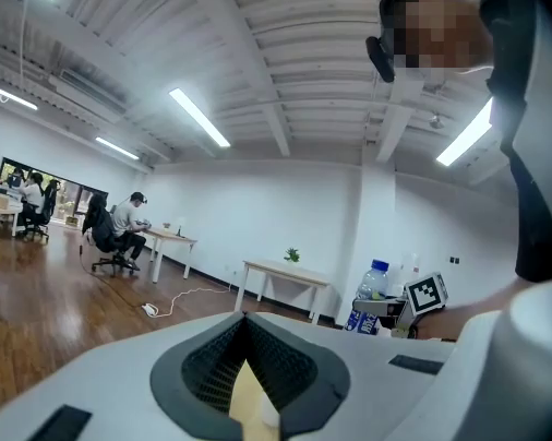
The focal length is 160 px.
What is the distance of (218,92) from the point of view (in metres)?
2.00

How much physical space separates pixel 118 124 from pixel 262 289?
15.496 feet

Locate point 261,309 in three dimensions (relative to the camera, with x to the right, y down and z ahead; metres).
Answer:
(-0.197, 1.369, 2.343)

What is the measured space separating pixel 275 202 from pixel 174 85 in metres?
2.57

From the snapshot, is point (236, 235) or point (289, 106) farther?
point (236, 235)

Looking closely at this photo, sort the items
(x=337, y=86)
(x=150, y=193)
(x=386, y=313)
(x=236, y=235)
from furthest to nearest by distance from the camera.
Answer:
(x=150, y=193) > (x=236, y=235) > (x=337, y=86) > (x=386, y=313)

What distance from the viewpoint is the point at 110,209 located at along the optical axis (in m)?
3.71

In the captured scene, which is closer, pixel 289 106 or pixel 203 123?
pixel 203 123

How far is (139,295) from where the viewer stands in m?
1.48

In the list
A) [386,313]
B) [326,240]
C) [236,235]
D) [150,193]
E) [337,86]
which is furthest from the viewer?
[150,193]

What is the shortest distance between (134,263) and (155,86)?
9.366 feet

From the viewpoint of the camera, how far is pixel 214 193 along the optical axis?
11.181 feet

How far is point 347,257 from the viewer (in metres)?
2.54

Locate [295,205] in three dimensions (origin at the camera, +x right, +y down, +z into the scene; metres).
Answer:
(0.335, -0.257, 2.906)

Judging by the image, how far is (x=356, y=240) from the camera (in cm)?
234.5

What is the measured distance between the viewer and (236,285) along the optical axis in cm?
290.7

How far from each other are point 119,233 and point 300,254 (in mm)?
2811

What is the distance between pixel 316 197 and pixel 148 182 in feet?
15.99

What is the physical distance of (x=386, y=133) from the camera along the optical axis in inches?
76.33

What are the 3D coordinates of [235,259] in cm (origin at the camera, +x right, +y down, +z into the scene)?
(-76.6, 74.0, 301.4)

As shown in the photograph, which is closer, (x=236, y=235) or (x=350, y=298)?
(x=350, y=298)

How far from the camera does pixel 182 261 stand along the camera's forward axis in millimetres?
3332

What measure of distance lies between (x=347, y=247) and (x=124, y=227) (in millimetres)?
3403
